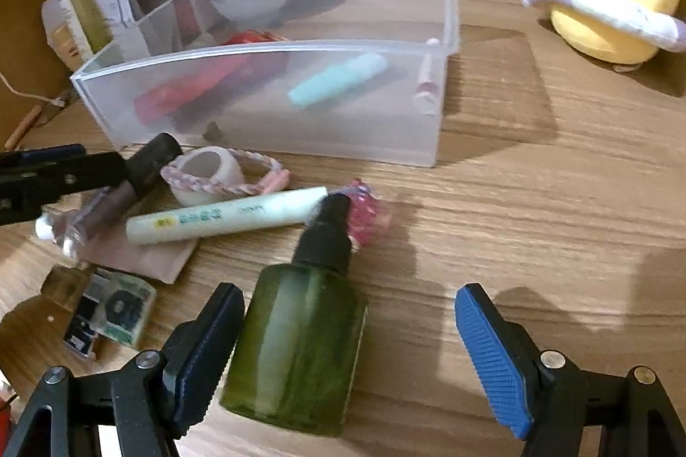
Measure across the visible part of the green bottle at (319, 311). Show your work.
Physical size ≈ 3.9 cm
Endpoints: (252, 294), (364, 324)
Size in pixels = √((364 − 252)² + (324 − 294)²) = 116 px
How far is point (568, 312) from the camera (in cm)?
12.2
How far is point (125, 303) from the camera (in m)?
0.138
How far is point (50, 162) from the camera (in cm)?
12.2
